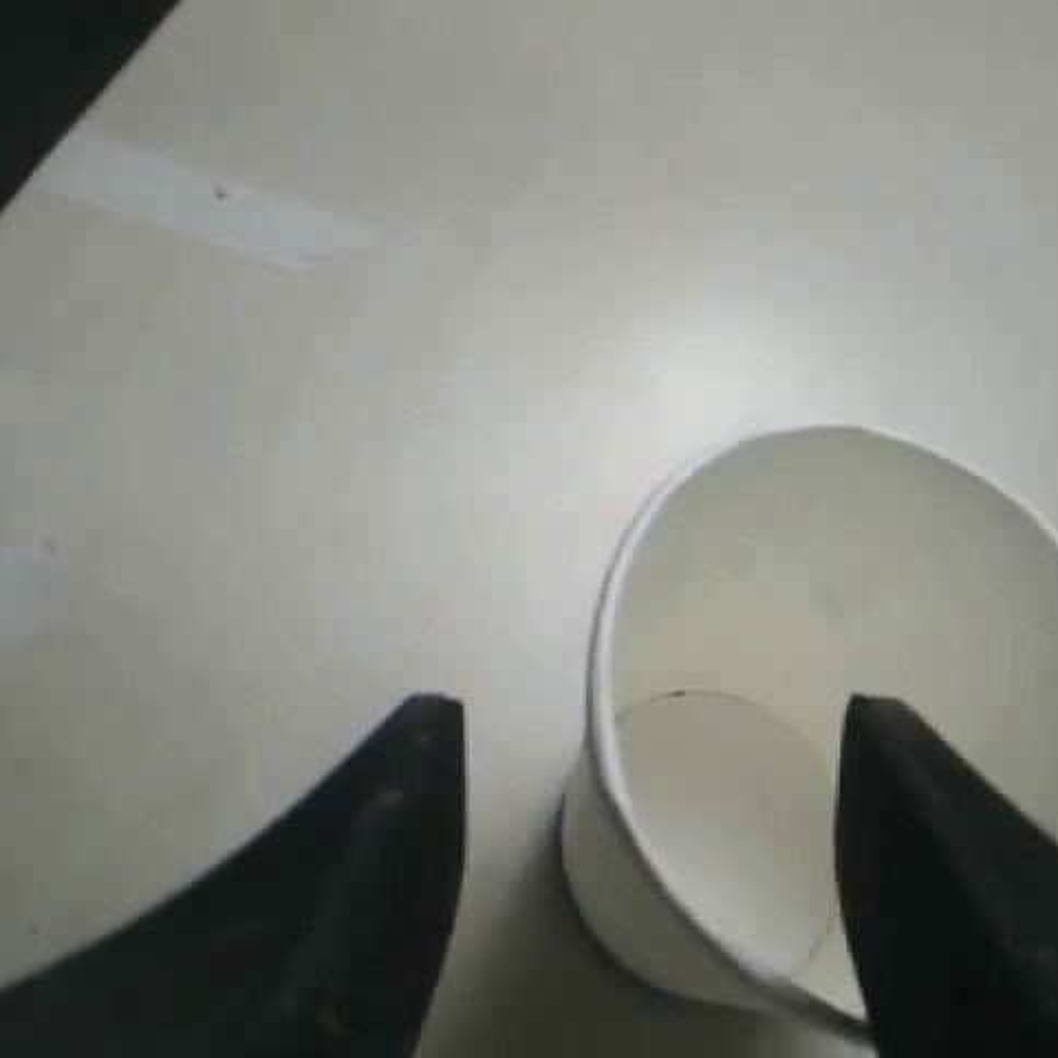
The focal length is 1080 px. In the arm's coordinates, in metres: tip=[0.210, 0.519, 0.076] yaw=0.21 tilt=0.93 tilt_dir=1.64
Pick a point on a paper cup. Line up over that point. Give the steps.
Paper cup: pixel (805, 596)
Where the gripper would land: (571, 903)
Gap right in the image: about 0.033 m
Gap up in the image: about 0.043 m
Image right, in the arm's axes = (cos(yaw), sin(yaw)) = (cos(0.21), sin(0.21)) = (0.978, 0.208)
Image up, in the arm's axes = (-sin(yaw), cos(yaw)) = (-0.208, 0.978)
Move = gap right * image right + gap up * image up = 0.033 * (0.978, 0.208) + 0.043 * (-0.208, 0.978) = (0.023, 0.049) m
Target = tip + move = (0.210, 0.519) + (0.023, 0.049) = (0.233, 0.568) m
Length of the move = sqrt(0.023^2 + 0.049^2) = 0.054 m
Lined up before the move (within 0.02 m)? 0.054 >= 0.02, so no
